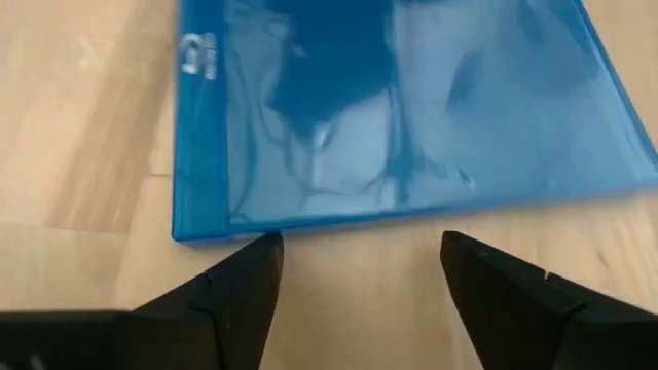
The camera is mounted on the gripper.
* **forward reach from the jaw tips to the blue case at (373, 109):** 39mm
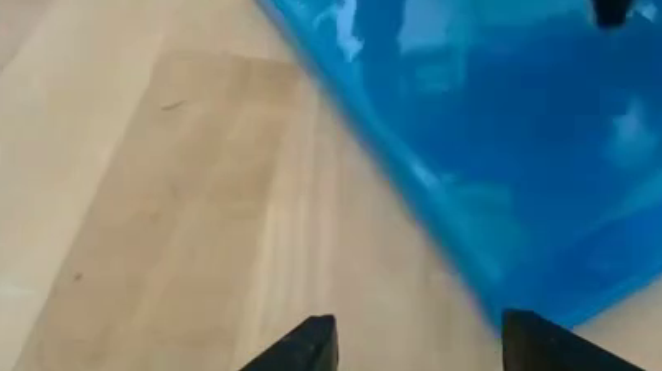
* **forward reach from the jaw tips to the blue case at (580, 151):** 69mm
